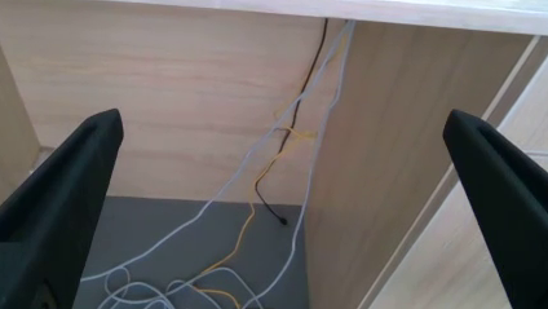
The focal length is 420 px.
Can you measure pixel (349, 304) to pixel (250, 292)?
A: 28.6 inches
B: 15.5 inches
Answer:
B: 15.5 inches
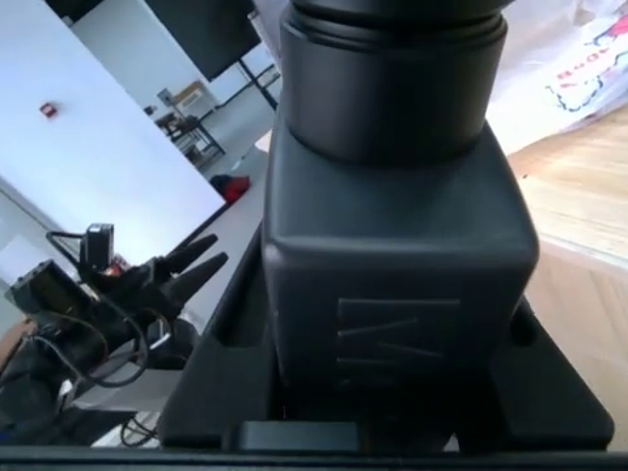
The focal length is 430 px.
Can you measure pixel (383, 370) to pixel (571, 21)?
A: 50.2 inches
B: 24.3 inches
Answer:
B: 24.3 inches
